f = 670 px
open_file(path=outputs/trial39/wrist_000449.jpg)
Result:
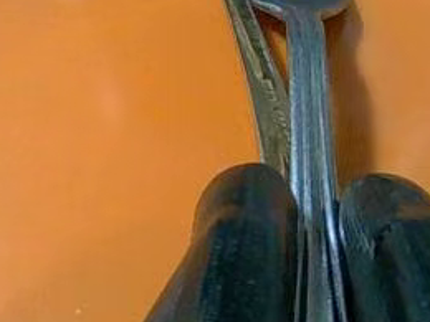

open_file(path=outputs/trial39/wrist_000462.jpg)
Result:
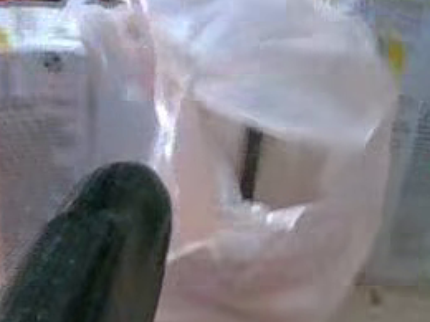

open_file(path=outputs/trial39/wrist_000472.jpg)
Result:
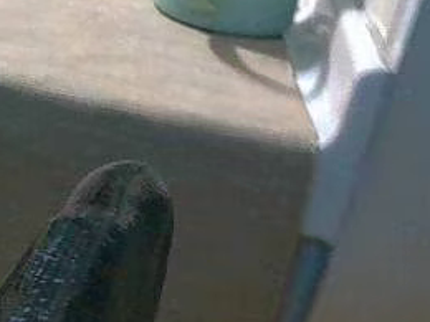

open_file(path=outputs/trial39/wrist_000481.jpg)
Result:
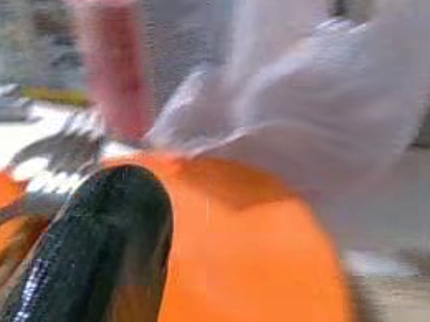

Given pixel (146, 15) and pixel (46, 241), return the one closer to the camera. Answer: Pixel (46, 241)
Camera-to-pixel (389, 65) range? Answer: 24.9cm
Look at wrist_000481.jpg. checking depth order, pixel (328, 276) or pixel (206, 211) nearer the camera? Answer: Pixel (328, 276)
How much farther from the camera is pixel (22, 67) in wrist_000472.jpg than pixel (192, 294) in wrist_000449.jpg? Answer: 17.5cm
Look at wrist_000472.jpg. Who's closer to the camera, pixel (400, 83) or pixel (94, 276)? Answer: Pixel (94, 276)
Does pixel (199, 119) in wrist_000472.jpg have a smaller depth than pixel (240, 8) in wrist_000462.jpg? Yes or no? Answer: No
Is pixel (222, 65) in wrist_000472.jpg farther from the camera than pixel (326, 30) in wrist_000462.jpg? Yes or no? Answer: Yes
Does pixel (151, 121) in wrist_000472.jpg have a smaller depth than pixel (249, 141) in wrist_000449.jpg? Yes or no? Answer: No
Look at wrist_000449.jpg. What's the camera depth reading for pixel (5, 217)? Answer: 11.1cm
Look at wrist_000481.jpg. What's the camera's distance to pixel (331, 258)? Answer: 20.9cm
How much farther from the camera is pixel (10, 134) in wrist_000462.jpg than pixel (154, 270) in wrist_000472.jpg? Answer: 12.7cm
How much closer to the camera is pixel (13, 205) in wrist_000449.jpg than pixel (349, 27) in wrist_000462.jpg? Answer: 10.1cm
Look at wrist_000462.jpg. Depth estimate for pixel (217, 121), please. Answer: 18.4cm
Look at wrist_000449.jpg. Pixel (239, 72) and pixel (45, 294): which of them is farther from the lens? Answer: Pixel (239, 72)
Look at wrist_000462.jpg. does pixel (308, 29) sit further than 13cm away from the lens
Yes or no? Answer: Yes
